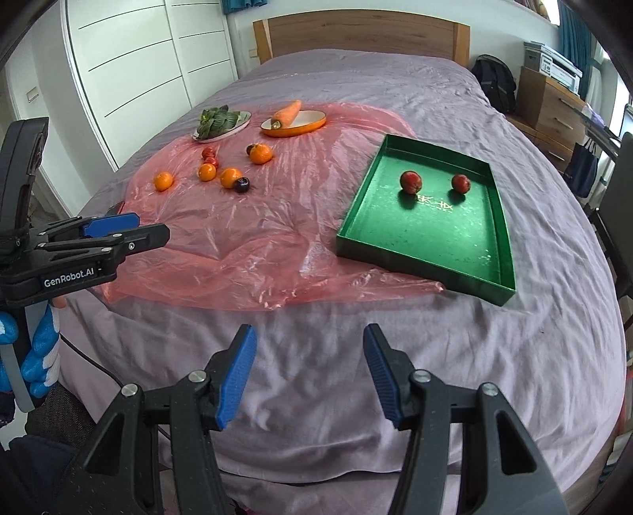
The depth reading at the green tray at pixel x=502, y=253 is 248 millimetres.
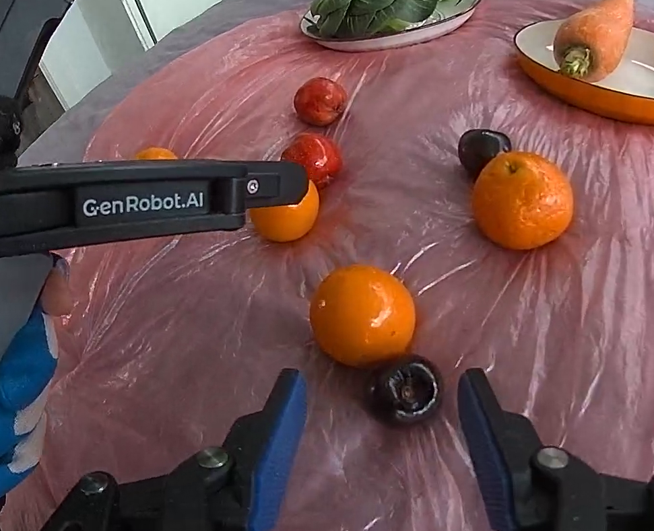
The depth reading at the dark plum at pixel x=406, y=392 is 132 millimetres.
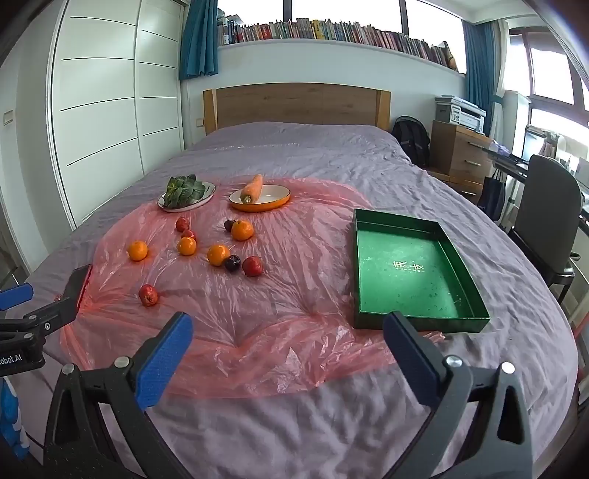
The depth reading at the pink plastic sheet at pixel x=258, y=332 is 272 millimetres.
